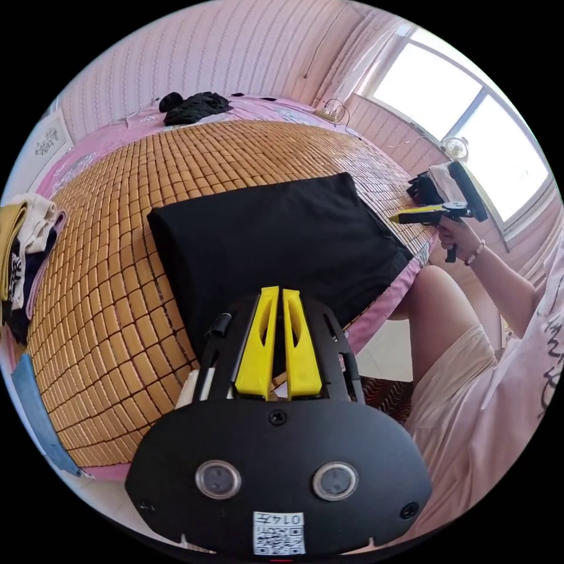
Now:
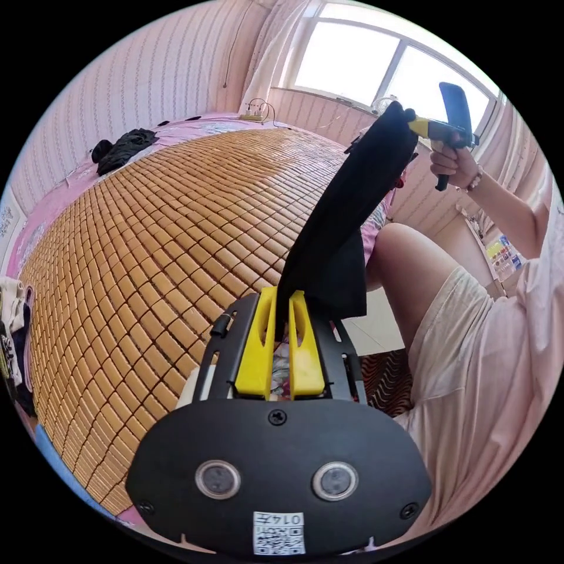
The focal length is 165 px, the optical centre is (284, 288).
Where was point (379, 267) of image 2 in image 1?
[413, 302]
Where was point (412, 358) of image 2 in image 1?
[417, 392]
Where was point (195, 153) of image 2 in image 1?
[271, 136]
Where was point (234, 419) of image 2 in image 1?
on the gripper
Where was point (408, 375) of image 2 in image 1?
[407, 406]
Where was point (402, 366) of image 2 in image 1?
[404, 397]
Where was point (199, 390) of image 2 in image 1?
on the gripper
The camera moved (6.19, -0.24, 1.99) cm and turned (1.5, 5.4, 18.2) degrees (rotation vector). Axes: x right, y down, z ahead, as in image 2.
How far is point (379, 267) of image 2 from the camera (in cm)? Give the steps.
Match in image 1: (413, 302)
Lens distortion: too large to triangulate
Depth ≈ 37.5 cm
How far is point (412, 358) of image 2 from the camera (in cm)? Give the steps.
Match in image 1: (417, 392)
Lens distortion: too large to triangulate
Depth ≈ 22.0 cm
